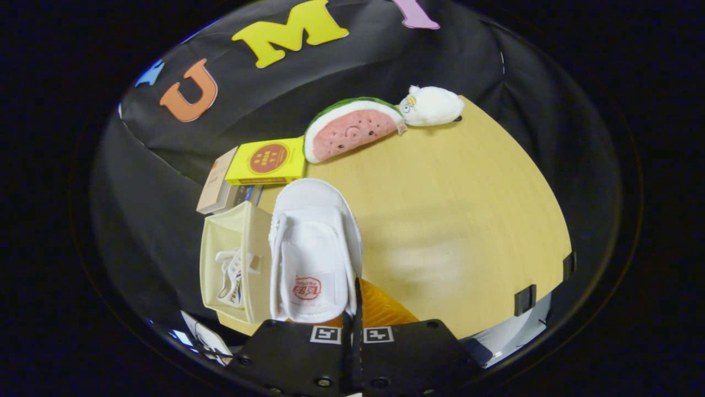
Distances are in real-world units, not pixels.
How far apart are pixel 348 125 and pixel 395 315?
17.89 inches

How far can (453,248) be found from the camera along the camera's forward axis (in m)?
0.29

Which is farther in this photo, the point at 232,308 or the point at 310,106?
the point at 310,106

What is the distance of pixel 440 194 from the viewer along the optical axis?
14.42 inches

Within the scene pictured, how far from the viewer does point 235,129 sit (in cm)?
59.0

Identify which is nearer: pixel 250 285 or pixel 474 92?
pixel 250 285

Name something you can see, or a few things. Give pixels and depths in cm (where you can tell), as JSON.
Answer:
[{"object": "white plush animal", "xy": [432, 106], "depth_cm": 38.7}, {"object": "orange ribbed lid", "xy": [385, 311], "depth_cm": 8.8}, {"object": "wooden table", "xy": [451, 209], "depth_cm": 33.9}, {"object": "watermelon plush", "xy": [352, 129], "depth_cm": 42.8}, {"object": "white shoe", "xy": [314, 242]}, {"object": "beige storage box", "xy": [250, 231], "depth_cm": 27.4}]

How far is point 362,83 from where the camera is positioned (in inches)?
21.57

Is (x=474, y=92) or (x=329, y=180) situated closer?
(x=329, y=180)

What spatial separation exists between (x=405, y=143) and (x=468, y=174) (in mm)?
208

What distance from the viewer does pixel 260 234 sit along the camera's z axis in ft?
0.98

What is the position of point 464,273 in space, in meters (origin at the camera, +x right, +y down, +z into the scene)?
(0.199, 0.154, 0.260)

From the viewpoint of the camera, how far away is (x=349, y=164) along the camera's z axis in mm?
492

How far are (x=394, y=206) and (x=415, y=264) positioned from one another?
0.15 metres

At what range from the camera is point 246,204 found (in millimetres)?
292

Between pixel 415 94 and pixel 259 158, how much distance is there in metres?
0.53

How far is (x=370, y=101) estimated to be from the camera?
0.41m

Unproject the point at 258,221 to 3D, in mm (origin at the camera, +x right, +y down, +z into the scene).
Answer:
(-191, 43, 303)
